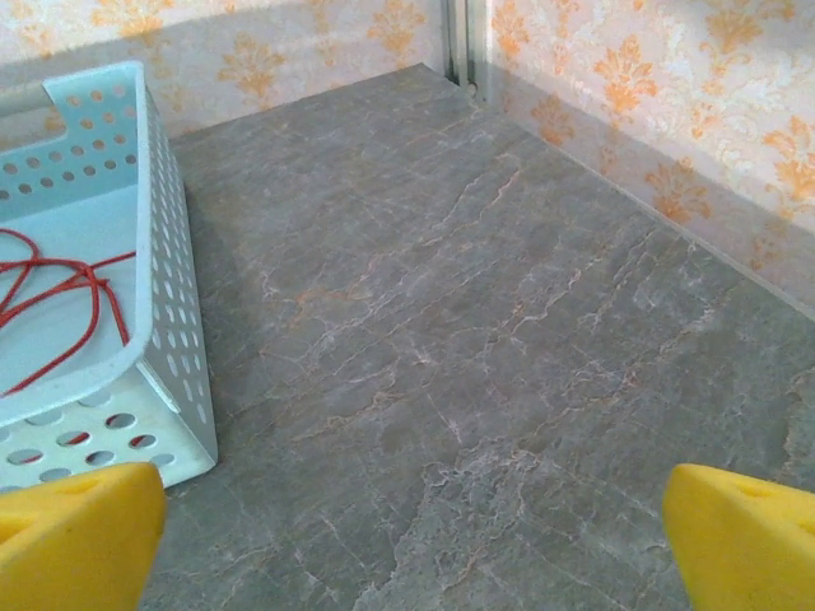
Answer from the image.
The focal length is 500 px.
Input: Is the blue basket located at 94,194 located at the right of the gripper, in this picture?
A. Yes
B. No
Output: B
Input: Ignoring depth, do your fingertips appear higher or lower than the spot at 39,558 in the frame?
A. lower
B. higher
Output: B
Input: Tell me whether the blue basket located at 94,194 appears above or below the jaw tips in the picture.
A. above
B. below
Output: A
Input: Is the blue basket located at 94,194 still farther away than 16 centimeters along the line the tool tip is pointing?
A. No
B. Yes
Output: B
